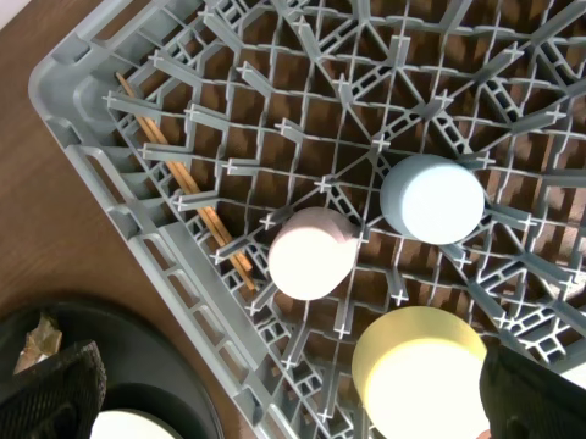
Query: Can you estimate how far the spot at pixel <114, 285> is from the spot at pixel <382, 237>?
1: 31 cm
2: 16 cm
Result: 1
Query: If I'm looking through this camera, how far away is the spot at pixel <98, 161>?
1: 17 cm
2: 26 cm
3: 12 cm
4: 38 cm
Result: 4
Query: In this image, is the spot at pixel <382, 237> over 60 cm away from the camera?
1: Yes
2: No
Result: 2
Query: What depth would a depth sensor at the camera report for the spot at pixel <237, 240>?
1: 24 cm
2: 39 cm
Result: 2
Query: Now determine: the spot at pixel <114, 285> or the spot at pixel <148, 115>, which is farther from the camera?
1: the spot at pixel <148, 115>
2: the spot at pixel <114, 285>
Result: 2
